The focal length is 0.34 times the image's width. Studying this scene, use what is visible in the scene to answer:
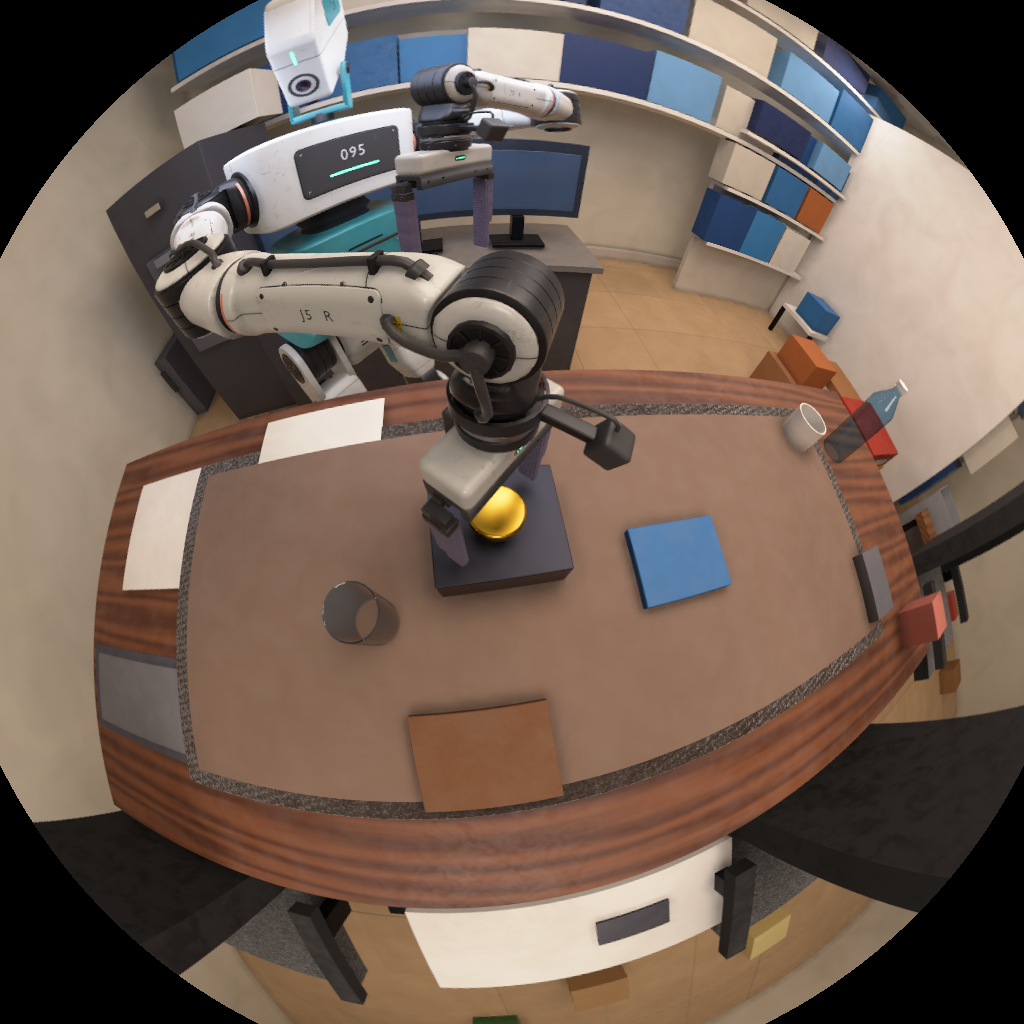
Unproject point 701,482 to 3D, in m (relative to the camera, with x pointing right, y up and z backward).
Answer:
(0.336, 0.052, -0.546)

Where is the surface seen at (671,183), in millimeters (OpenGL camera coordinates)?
(1326, 2731, -1700)

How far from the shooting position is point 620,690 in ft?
1.331

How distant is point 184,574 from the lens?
42.3 centimetres

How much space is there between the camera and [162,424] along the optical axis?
1.209 meters

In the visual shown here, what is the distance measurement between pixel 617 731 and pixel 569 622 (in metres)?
0.170

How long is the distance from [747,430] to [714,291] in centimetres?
277.7

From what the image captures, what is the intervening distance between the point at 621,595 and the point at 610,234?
3.172 meters

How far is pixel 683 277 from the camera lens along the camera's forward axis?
2.160 meters

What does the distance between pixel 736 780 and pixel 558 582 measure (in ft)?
1.514

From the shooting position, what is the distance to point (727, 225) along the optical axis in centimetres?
152.2

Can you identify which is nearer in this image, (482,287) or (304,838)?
(482,287)

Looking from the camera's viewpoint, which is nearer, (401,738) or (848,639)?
(401,738)

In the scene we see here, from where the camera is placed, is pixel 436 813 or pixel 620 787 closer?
pixel 436 813

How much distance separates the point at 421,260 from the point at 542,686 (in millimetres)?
451

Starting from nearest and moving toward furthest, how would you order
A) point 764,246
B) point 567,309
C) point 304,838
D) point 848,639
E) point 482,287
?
point 482,287
point 304,838
point 848,639
point 567,309
point 764,246

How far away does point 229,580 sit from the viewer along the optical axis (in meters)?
0.429

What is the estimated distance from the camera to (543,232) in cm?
124.4

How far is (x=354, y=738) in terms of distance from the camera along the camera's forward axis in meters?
0.359

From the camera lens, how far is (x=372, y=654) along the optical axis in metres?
0.410

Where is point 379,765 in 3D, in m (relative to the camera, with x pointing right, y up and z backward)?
(-0.176, -0.336, -0.346)

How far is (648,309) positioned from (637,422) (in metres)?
2.118

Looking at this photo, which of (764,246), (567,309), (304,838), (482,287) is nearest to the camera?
(482,287)
